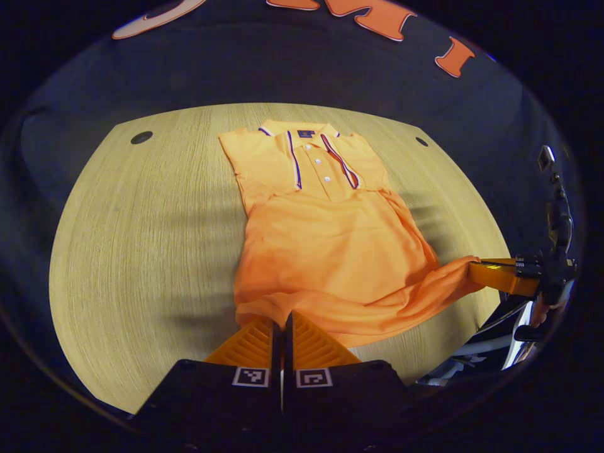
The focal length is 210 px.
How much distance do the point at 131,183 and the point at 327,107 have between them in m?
0.57

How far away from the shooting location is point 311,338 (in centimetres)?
10.6

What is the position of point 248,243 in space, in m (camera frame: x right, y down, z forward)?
(-0.065, 0.024, 0.238)

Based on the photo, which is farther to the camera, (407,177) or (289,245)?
(407,177)

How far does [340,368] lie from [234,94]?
2.007 feet

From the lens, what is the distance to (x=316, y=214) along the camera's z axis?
286 millimetres

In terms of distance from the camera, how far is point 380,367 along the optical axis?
6.4cm

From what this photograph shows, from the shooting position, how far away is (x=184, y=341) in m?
0.16

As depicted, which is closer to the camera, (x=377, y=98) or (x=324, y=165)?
(x=324, y=165)

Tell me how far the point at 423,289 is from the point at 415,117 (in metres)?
0.71

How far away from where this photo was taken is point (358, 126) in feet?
1.62

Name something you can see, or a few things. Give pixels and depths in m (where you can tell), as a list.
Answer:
- wooden table (144, 251): 0.205 m
- orange polo shirt (329, 243): 0.262 m
- black booth wall (282, 70)

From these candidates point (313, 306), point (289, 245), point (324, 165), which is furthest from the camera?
point (324, 165)

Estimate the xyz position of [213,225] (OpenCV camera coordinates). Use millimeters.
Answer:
(-117, -2, 249)

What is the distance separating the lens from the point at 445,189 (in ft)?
1.36

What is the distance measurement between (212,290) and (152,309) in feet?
0.28

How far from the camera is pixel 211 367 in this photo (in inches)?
2.37

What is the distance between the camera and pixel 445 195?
0.40 m
